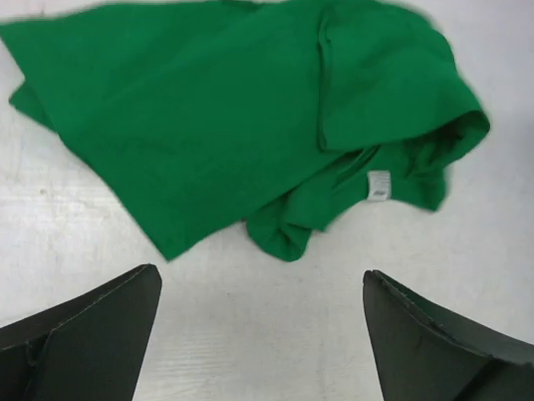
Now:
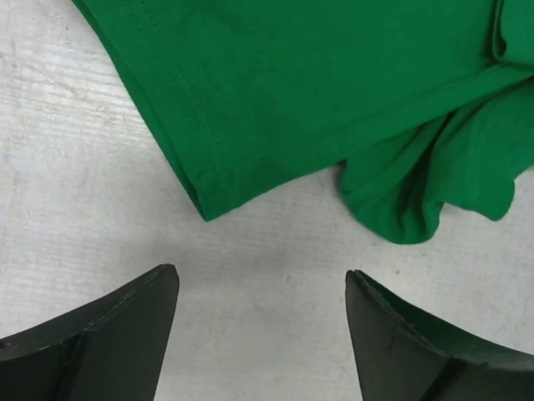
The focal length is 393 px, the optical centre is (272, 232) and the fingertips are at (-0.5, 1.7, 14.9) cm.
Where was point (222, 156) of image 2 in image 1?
[172, 221]
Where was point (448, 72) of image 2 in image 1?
[298, 160]
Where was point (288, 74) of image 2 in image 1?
[203, 172]
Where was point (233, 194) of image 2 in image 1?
[181, 243]
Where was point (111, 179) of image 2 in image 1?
[111, 249]
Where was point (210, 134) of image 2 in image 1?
[163, 210]
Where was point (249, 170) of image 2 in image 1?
[189, 228]
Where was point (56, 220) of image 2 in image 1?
[80, 278]
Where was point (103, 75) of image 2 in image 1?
[102, 192]
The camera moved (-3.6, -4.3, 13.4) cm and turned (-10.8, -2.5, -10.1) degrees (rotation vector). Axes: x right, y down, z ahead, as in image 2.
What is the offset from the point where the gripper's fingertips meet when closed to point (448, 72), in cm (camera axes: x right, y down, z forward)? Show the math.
In image 1: (298, 160)
Lens distortion: small
Without the rotation = (298, 160) rotated by (10.8, 2.5, 10.1) degrees = (337, 87)
Parallax in x = 337 - 448 = -111 px
Pixels from centre = 337 - 272 = 65 px
Depth = (focal length × move right - pixels from centre × move ahead) / parallax = (393 × (-3.6) - 65 × 13.4) / (-111) = (-1414.8 - 871) / (-111) = -2285.8 / (-111) = 20.6 cm
Right of the camera ≈ 9.3 cm
Down from the camera ≈ -8.5 cm
From the fingertips = (right, down, depth) - fingertips = (9.3, -8.5, 20.6) - (-0.5, 1.7, 14.9) = (9.8, -10.2, 5.7) cm
Between the fingers? no
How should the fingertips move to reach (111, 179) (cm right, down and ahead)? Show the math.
In image 1: (111, 249)
Lens distortion: small
Without the rotation = (111, 249) rotated by (10.8, 2.5, 10.1) degrees = (134, 148)
Parallax in y = 148 - 179 = -31 px
Pixels from centre = 148 - 232 = -84 px
Depth = (focal length × move down - pixels from centre × move ahead) / parallax = (393 × (-4.3) - (-84) × 13.4) / (-31) = (-1689.9 - (-1125.6)) / (-31) = -564.3 / (-31) = 18.2 cm
Right of the camera = (x - centre x) × depth / focal length = (111 - 272) × 18.2 / 393 = -7.5 cm
Down from the camera = (y - centre y) × depth / focal length = (179 - 232) × 18.2 / 393 = -2.5 cm
From the fingertips = (right, down, depth) - fingertips = (-7.5, -2.5, 18.2) - (-0.5, 1.7, 14.9) = (-7.0, -4.2, 3.3) cm
Between the fingers? no
